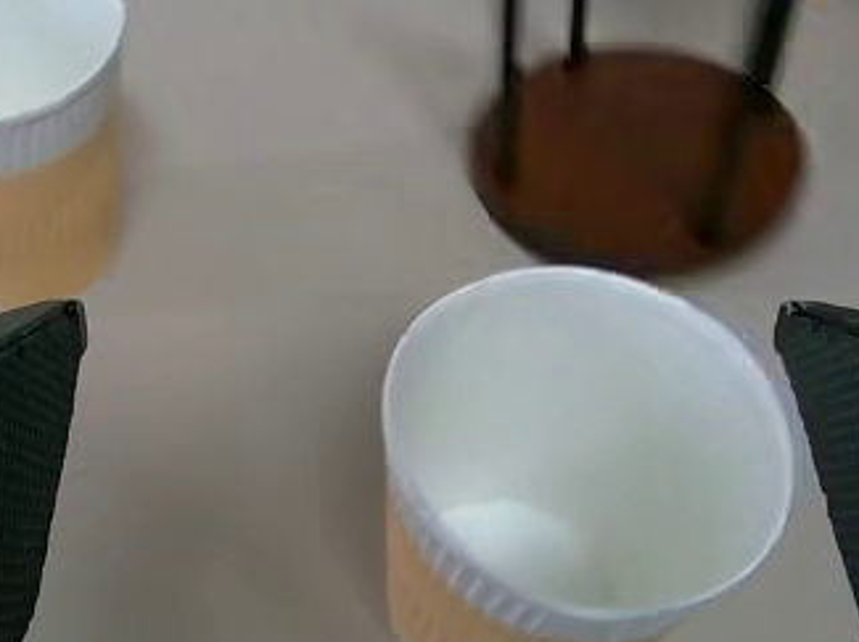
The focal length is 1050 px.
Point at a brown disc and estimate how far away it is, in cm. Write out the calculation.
Position in the image: (627, 133)
Endpoints: (471, 163), (802, 163)
Size in the image = 802 - 471 = 331 px
Real size ≈ 10.3 cm
Distance from the camera = focal length * real size / size in the image = 1050 * 10.3 / 331 = 32.7 cm
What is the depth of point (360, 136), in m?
0.353
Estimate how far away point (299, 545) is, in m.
0.259
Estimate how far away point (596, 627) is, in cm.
17.2
